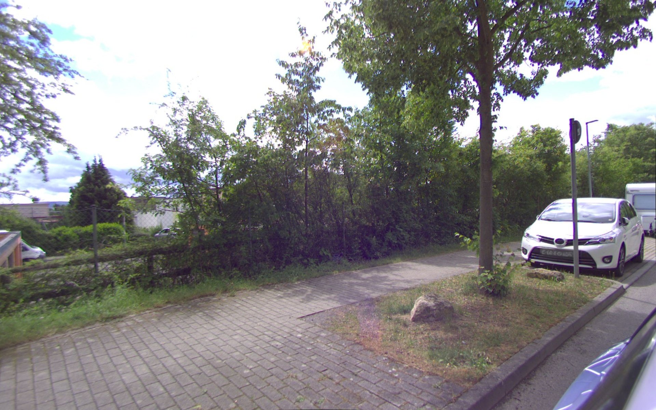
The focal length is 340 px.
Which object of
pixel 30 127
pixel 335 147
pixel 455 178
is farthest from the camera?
pixel 455 178

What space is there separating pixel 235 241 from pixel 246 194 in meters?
0.99

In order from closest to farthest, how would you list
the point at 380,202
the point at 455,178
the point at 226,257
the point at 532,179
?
the point at 226,257 < the point at 380,202 < the point at 455,178 < the point at 532,179

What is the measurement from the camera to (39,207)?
112ft

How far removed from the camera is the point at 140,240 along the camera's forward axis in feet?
19.3

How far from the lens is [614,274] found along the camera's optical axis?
6.91 meters

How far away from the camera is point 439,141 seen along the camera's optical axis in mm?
11754

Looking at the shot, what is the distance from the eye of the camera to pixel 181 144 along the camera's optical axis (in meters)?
6.18

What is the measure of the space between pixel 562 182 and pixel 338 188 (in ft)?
51.5

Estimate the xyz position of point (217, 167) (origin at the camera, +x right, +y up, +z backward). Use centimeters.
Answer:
(-214, 64, -679)

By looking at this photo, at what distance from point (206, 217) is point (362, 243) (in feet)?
15.2

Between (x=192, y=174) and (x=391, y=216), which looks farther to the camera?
(x=391, y=216)

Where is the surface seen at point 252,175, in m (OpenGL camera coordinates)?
(-1.48, 0.50, -7.07)

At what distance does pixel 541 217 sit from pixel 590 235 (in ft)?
4.70

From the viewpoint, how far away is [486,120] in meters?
5.01

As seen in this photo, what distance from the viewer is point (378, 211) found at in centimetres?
1004

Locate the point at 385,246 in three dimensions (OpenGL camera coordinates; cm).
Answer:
(174, -121, -945)

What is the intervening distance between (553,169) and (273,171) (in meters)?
15.6

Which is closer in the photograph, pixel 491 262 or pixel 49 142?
pixel 49 142

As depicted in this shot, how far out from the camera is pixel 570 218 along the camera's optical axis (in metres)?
7.80

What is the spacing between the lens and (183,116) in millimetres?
6532

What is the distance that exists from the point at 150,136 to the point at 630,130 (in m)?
39.1

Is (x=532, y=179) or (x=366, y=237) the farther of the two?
(x=532, y=179)
